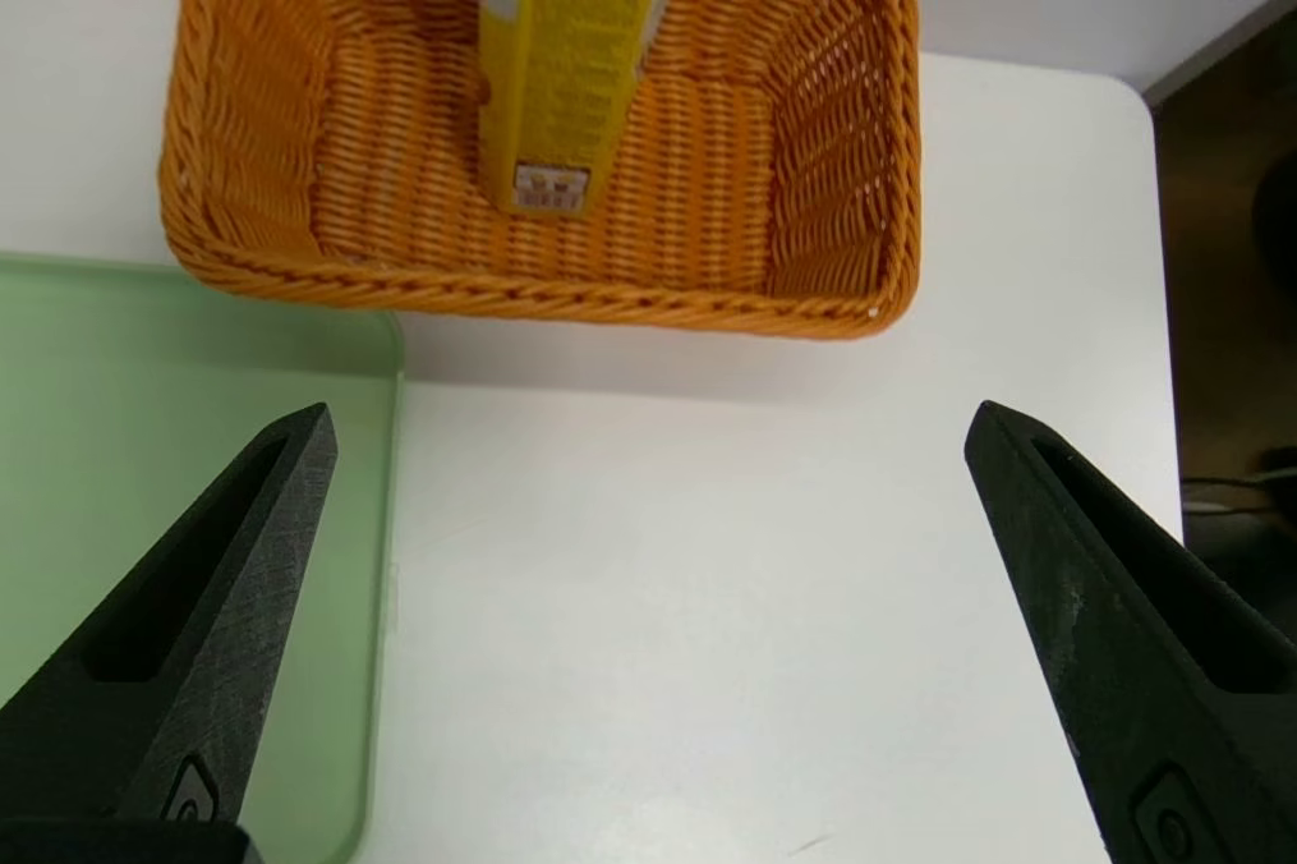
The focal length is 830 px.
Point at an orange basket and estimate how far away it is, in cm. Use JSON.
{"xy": [544, 288], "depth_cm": 31.6}
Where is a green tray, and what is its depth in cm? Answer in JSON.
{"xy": [9, 511], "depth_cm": 35.9}
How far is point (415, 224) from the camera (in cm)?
39.5
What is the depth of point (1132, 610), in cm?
7.9
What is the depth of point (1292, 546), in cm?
124.7
